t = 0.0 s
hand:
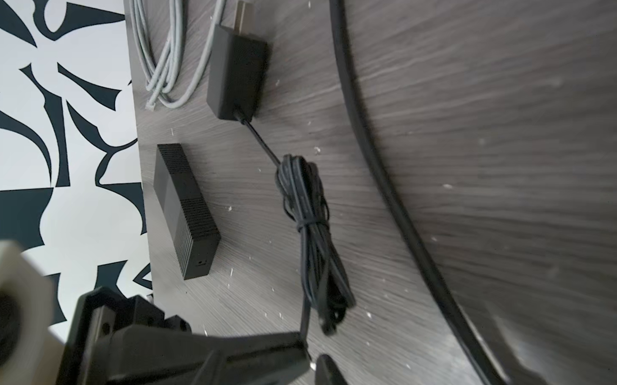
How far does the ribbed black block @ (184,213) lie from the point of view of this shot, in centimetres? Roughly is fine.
27 cm.

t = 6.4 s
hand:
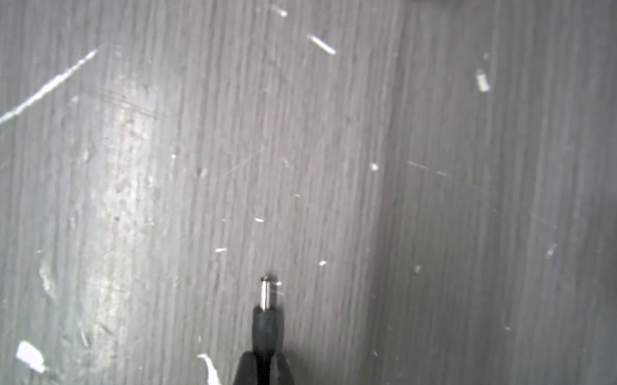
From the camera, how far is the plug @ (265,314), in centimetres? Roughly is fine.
9 cm.

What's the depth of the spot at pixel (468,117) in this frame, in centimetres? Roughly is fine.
11 cm.

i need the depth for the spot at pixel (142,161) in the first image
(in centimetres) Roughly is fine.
52 cm.

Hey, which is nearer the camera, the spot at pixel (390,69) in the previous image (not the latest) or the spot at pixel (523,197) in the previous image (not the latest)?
The spot at pixel (523,197) in the previous image (not the latest).

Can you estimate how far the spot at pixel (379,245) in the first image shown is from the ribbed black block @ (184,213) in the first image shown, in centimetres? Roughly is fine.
21 cm.

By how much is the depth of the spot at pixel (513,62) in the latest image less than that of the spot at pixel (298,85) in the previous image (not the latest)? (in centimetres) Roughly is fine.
5 cm.

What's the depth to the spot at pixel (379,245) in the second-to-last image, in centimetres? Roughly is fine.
13 cm.

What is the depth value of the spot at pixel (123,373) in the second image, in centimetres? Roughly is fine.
9 cm.

